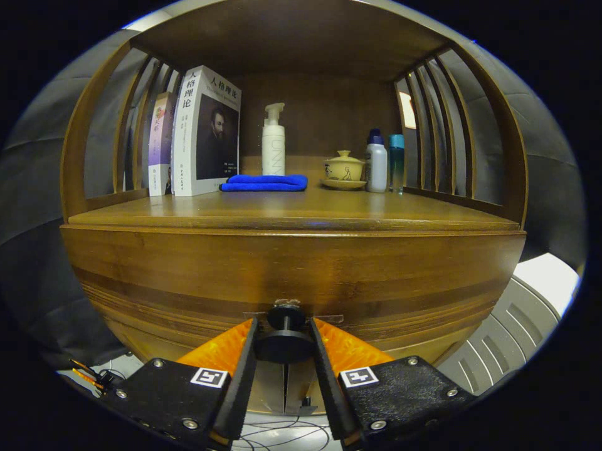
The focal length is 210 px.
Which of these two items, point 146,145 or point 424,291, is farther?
point 146,145

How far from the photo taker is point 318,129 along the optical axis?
0.444 m

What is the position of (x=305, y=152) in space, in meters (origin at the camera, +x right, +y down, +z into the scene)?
(0.012, -0.199, 0.459)

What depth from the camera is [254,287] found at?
0.421ft

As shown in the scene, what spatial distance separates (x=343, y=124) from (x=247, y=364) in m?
0.530

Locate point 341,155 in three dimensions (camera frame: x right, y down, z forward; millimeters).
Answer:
(80, -156, 372)

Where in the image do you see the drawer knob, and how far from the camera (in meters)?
(285,332), 0.100 meters

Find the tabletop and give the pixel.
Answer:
[291, 213]

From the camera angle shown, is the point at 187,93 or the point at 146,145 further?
the point at 146,145

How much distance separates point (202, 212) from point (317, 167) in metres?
0.377

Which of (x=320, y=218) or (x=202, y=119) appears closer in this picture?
(x=320, y=218)

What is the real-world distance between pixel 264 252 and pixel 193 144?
24.6 cm

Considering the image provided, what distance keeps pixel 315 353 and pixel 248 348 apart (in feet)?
0.123

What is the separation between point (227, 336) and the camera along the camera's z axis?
0.103m

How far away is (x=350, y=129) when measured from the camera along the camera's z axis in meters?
0.443

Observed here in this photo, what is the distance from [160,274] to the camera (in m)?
0.126

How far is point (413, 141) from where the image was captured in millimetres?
384

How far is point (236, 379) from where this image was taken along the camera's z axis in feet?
0.193

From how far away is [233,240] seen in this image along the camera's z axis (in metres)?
0.121
